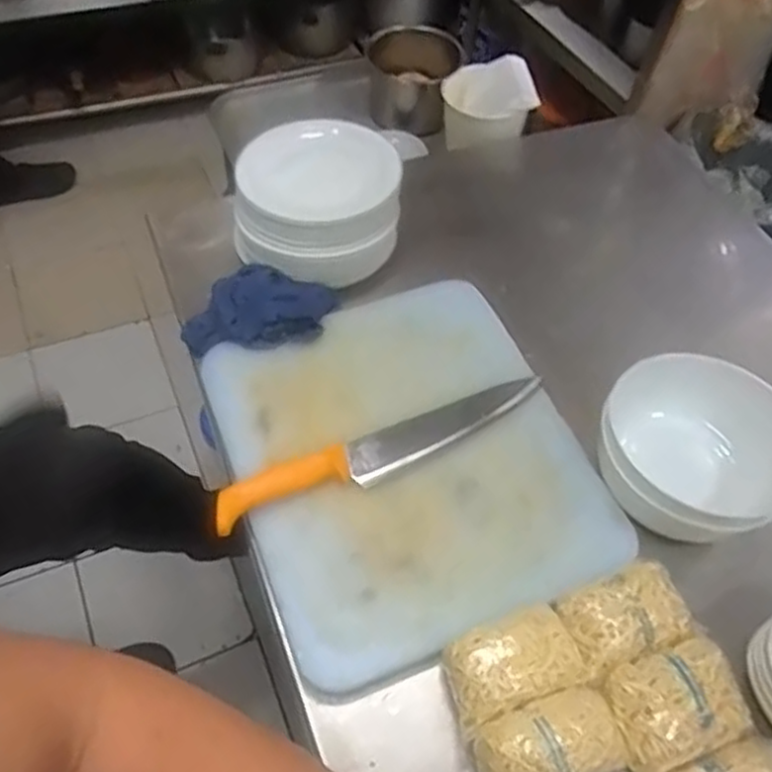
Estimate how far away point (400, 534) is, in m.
0.724
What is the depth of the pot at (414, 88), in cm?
117.3
